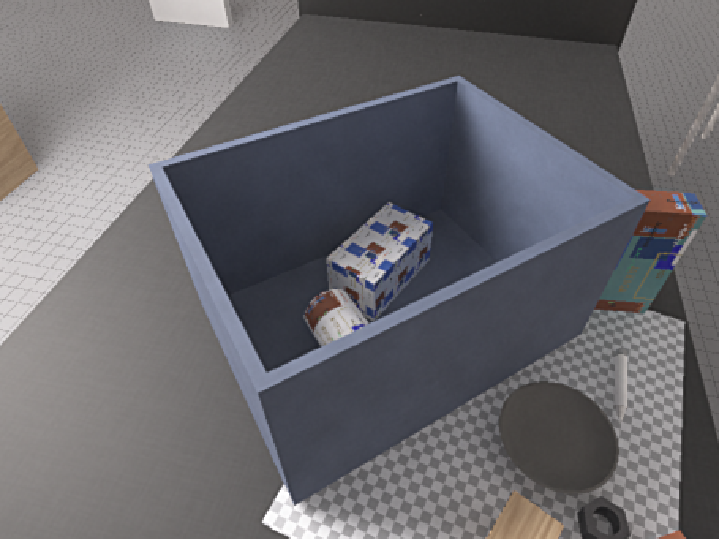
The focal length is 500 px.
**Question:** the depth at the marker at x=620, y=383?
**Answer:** 22.2 inches

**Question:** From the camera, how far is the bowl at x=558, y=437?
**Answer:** 20.9 inches

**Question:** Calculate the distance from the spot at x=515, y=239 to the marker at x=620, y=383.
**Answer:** 8.4 inches

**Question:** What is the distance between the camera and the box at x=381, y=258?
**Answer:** 24.3 inches

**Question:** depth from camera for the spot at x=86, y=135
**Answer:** 85.9 inches

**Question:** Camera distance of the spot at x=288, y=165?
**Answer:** 23.1 inches

